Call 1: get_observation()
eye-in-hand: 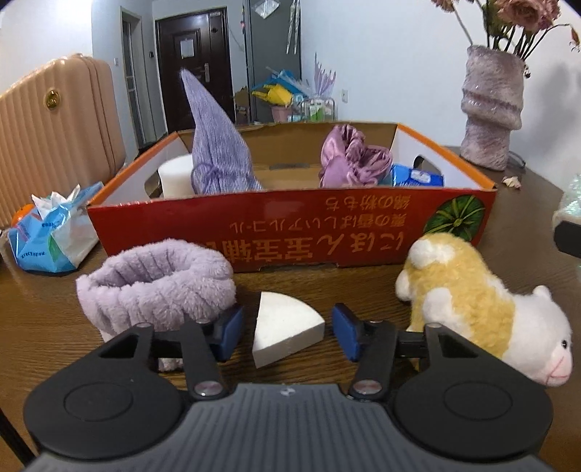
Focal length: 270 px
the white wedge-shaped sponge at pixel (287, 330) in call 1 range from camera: 14 cm.
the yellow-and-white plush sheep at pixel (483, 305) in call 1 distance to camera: 10 cm.
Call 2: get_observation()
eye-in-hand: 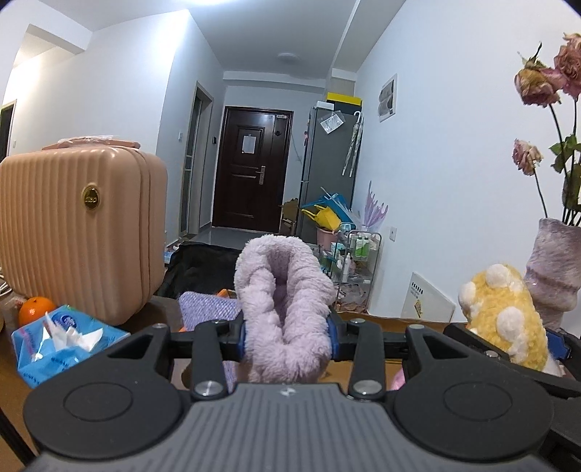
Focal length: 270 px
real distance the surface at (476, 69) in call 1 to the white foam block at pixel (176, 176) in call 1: 52 cm.
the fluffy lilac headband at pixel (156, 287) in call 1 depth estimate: 12 cm.
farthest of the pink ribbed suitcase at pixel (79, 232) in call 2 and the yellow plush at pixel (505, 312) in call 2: The pink ribbed suitcase.
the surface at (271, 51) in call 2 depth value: 300 cm.
